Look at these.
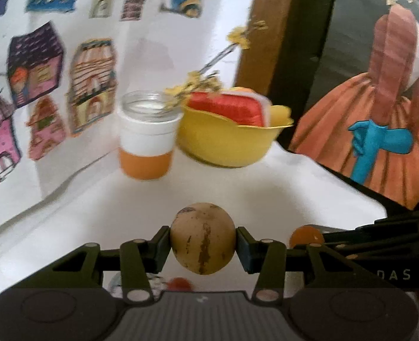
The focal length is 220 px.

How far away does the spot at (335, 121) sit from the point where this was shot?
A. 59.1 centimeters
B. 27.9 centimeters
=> A.
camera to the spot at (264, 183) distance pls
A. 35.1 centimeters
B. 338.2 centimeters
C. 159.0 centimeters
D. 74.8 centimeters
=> A.
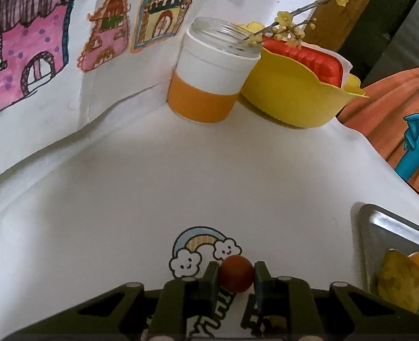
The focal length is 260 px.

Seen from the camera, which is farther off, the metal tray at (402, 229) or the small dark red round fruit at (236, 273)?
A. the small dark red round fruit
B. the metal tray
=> B.
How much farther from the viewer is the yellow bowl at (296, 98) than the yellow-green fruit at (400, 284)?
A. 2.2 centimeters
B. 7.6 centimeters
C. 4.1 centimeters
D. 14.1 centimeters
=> D.
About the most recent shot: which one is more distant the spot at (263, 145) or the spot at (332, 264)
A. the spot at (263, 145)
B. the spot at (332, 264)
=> A.
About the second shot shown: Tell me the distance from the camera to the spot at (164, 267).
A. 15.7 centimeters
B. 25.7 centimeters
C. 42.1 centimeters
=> A.
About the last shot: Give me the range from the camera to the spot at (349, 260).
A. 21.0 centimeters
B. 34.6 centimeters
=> A.
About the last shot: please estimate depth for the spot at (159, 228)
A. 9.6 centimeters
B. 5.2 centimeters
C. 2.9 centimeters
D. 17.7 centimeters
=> D.
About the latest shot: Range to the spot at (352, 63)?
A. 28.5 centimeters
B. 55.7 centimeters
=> B.
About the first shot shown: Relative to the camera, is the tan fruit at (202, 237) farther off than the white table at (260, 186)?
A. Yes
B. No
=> B.
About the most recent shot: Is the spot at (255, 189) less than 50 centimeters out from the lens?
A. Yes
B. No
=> A.
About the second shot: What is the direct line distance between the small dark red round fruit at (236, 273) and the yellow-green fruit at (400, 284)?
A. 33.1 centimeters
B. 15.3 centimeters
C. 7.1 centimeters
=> B.
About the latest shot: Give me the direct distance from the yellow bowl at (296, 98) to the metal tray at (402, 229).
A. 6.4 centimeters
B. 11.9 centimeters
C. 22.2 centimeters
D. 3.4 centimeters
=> C.
